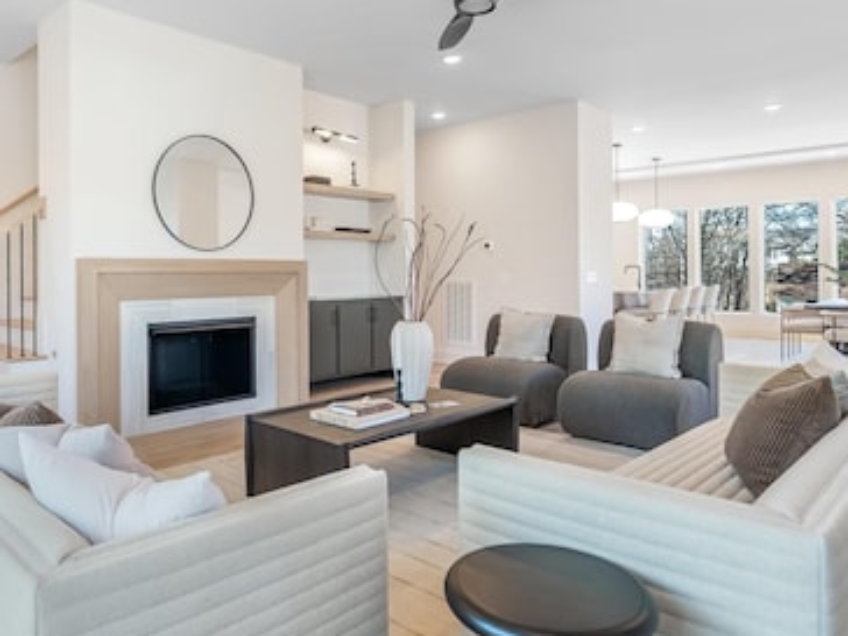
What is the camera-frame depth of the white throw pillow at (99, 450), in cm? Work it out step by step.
Edges: (60, 436), (153, 471)
True size across the line of sight: about 25.6 cm
Size in the image = sqrt((153 - 60)^2 + (471 - 436)^2) = 99 px
Focal length: about 660 px
Depth = focal length * true size / size in the image = 660 * 25.6 / 99 = 170.7 cm
